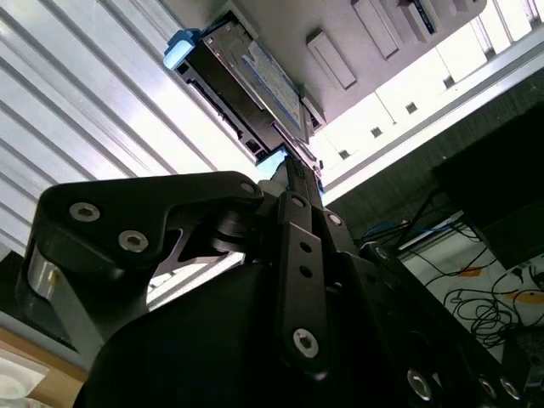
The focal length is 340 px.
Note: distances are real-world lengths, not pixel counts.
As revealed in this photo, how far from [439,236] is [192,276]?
43.29 inches

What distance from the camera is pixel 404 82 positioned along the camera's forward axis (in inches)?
12.55

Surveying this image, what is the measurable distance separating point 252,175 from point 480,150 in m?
1.098

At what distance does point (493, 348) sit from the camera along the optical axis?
1582 millimetres

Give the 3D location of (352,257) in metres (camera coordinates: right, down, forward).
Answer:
(0.024, 0.017, 0.100)

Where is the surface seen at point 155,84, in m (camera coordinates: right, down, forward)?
(-0.112, -0.114, 0.327)

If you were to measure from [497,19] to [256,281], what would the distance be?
1.097 feet

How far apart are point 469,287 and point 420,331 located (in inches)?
61.72

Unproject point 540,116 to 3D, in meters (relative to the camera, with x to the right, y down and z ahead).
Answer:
(0.864, -0.271, 1.069)

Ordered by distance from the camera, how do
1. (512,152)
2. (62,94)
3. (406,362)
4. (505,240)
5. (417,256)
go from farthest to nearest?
(417,256) > (512,152) > (505,240) > (62,94) > (406,362)

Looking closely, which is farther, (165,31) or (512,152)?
(512,152)

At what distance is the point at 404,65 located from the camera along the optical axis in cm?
30.2

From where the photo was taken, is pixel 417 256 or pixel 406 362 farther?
pixel 417 256

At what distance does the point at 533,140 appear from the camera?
1037mm

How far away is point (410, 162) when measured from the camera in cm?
124.0

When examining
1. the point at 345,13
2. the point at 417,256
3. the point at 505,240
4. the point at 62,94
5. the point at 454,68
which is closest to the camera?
the point at 345,13

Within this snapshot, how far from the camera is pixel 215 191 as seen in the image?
0.348ft

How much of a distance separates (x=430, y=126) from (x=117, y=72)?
31.3 cm

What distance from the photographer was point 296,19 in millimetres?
286

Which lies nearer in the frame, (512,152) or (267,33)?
(267,33)

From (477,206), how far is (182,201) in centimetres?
117.1

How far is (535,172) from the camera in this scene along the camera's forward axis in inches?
38.02

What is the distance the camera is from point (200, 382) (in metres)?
0.058
